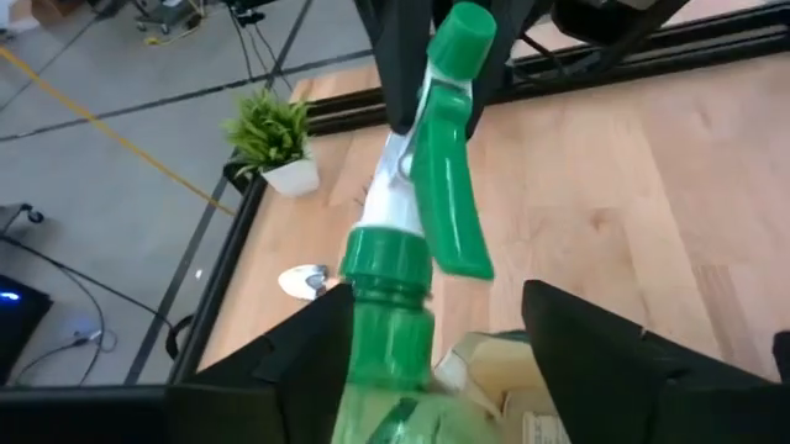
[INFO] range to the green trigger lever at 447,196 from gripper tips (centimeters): 3.5
